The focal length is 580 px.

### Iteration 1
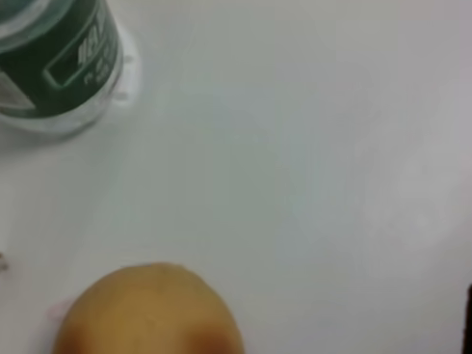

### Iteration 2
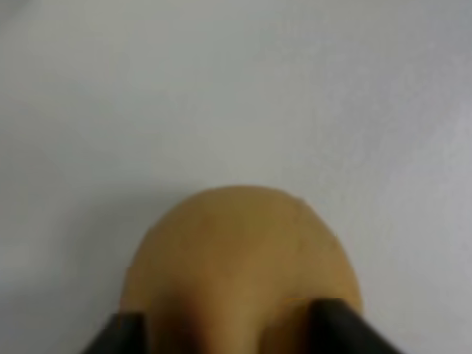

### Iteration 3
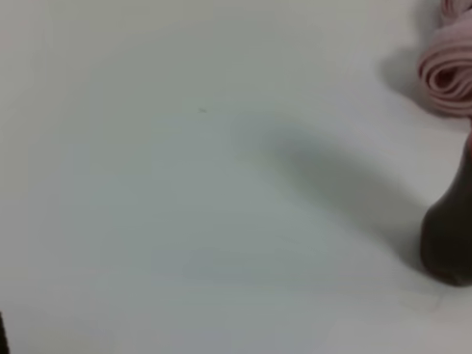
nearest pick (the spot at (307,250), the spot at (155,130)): The spot at (307,250)
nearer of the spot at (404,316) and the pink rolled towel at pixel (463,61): The spot at (404,316)
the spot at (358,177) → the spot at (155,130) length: 15.8 cm
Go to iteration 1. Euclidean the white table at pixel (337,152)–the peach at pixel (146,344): 11.8 cm
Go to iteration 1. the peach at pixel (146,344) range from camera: 16.3 cm
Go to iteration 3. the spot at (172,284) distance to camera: 36.6 cm
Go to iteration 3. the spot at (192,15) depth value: 56.1 cm
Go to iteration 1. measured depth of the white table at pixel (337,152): 24.2 cm
